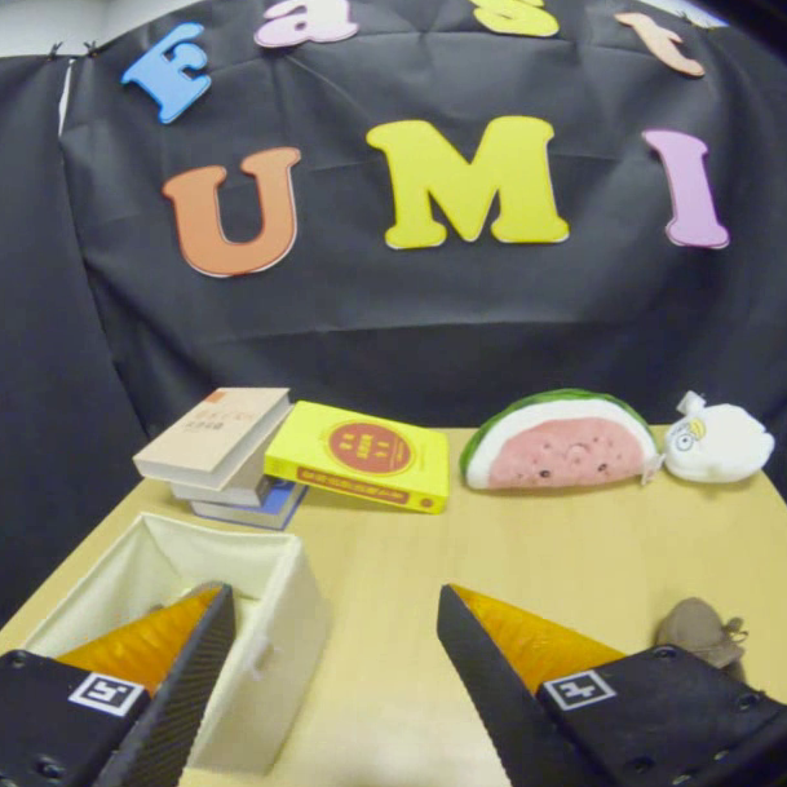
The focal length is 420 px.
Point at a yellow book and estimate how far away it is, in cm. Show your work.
Position in the image: (362, 456)
Edges: (275, 435), (449, 476)
Span in pixels = √((449 - 275)² + (476 - 435)²) = 179 px
Physical span ≈ 27.1 cm
Distance from the camera = focal length · physical span / span in pixels = 420 · 27.1 / 179 = 63.6 cm
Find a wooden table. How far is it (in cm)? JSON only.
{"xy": [543, 557], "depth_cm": 45.6}
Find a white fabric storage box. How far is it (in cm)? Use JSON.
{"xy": [272, 641], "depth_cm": 26.9}
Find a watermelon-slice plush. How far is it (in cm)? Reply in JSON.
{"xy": [562, 443], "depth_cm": 52.5}
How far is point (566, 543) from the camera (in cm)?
46.6
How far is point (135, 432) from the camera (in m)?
1.089
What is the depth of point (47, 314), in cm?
80.3
